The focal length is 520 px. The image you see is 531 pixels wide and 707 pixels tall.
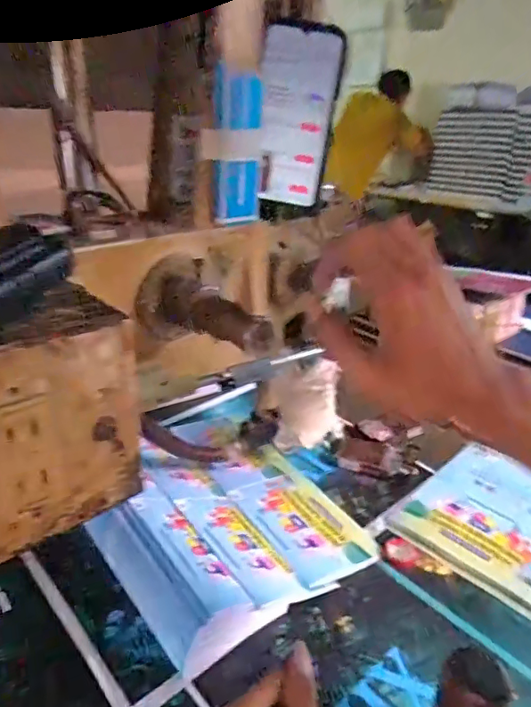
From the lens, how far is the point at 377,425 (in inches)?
28.91

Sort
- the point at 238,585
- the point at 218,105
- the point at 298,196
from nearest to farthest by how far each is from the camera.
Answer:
the point at 218,105 → the point at 238,585 → the point at 298,196

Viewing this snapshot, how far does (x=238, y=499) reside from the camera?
588mm

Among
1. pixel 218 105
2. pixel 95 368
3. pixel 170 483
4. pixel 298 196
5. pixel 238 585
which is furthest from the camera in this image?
pixel 170 483

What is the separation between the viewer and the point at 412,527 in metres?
0.574

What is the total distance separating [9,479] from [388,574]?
383 millimetres

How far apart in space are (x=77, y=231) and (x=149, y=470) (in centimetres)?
28.7

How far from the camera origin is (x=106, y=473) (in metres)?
0.325

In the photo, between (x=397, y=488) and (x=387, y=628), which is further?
(x=397, y=488)

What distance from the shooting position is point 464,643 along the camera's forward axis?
0.461 metres

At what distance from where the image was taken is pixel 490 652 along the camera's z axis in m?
0.455

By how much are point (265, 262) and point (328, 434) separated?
0.258 m

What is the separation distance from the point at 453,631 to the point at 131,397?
370mm

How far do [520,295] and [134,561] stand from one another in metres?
1.573

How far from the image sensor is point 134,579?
48.1 cm

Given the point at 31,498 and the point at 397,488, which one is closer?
the point at 31,498

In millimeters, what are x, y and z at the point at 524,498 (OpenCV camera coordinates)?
(301, 169, 608)

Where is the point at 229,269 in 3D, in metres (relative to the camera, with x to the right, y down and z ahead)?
(-0.032, -0.075, 0.467)

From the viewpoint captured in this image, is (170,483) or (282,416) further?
(282,416)

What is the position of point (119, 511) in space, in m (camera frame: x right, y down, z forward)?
(-0.139, 0.151, 0.499)

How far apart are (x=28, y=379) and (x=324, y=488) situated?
44.4 cm

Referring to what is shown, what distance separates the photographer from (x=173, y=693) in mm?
413

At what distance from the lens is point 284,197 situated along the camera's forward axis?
50.6 centimetres
